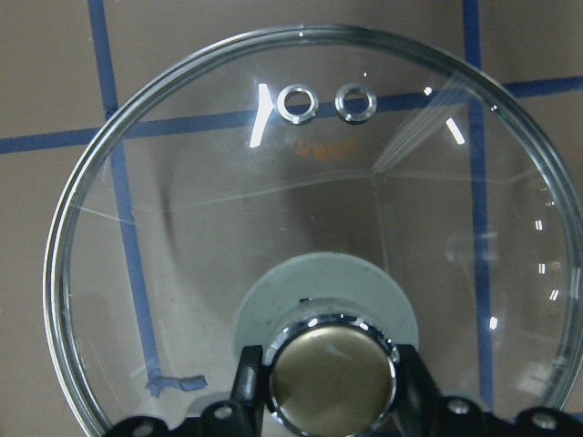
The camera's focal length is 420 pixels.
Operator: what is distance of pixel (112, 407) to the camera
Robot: ~30.2 cm
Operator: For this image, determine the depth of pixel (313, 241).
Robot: ~28.3 cm
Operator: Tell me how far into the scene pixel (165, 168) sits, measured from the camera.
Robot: ~27.6 cm
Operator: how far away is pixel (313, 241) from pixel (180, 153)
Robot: ~10.5 cm
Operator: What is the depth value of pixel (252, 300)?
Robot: ~16.0 cm
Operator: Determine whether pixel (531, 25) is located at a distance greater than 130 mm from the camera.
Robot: yes
